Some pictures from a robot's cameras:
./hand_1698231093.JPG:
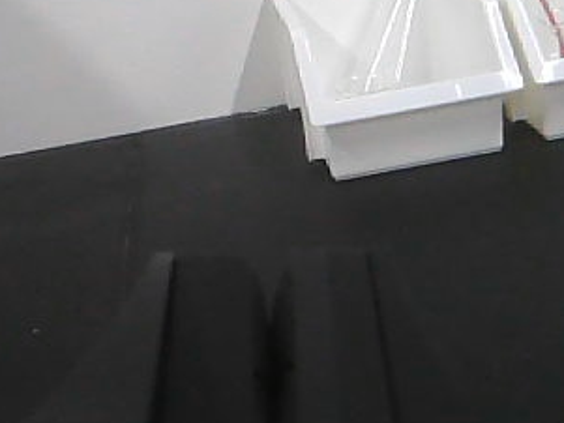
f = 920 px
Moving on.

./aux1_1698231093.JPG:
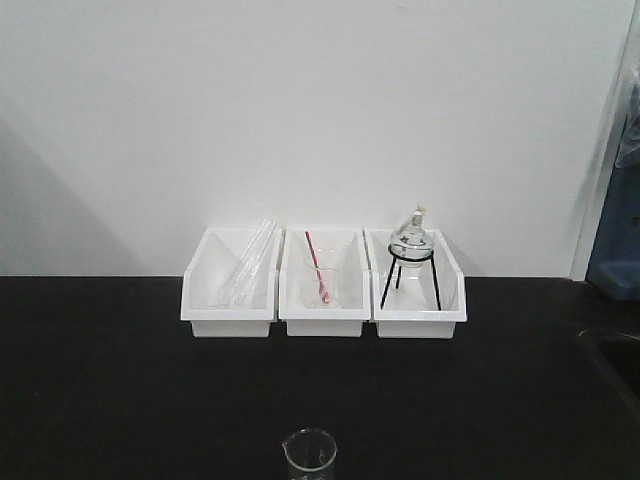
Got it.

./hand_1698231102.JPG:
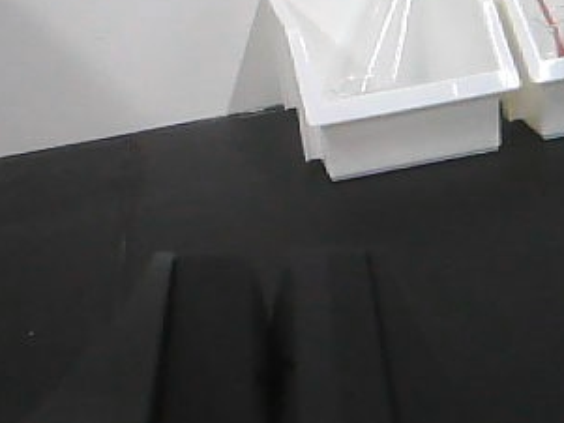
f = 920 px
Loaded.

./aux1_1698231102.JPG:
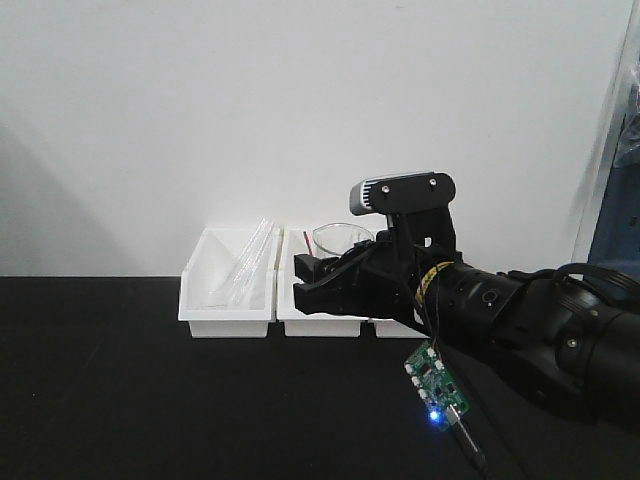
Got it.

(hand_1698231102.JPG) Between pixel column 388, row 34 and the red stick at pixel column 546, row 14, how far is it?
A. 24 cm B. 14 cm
B. 14 cm
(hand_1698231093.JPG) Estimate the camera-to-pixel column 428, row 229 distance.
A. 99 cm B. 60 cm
B. 60 cm
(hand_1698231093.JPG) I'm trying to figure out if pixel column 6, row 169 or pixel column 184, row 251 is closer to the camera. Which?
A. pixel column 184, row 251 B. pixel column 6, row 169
A. pixel column 184, row 251
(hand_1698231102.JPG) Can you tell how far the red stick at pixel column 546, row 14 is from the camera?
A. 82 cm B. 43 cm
A. 82 cm
